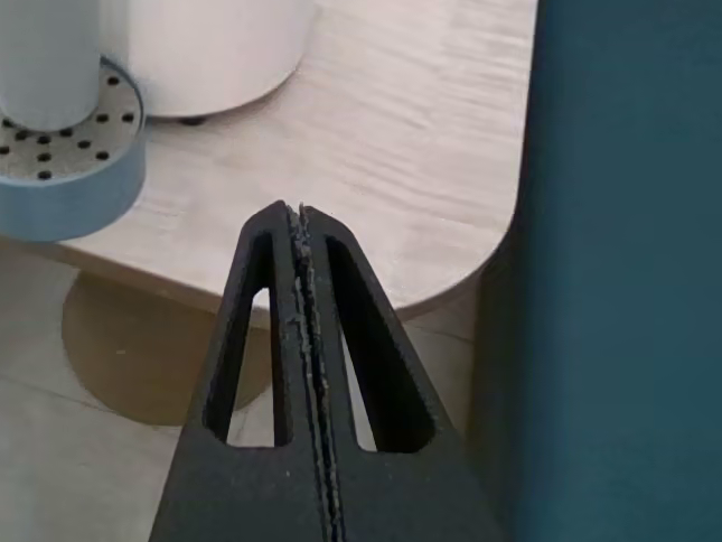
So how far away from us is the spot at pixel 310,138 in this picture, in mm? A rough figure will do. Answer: 542mm.
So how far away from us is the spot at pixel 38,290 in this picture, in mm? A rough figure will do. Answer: 1176mm.
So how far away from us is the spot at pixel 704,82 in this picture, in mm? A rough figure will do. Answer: 1148mm.
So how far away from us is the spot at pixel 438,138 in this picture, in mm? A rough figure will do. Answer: 564mm.
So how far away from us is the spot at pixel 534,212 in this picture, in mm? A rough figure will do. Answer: 963mm.
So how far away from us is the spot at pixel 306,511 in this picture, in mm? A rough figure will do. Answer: 76mm.
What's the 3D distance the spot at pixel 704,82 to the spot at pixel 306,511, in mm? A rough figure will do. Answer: 1219mm.
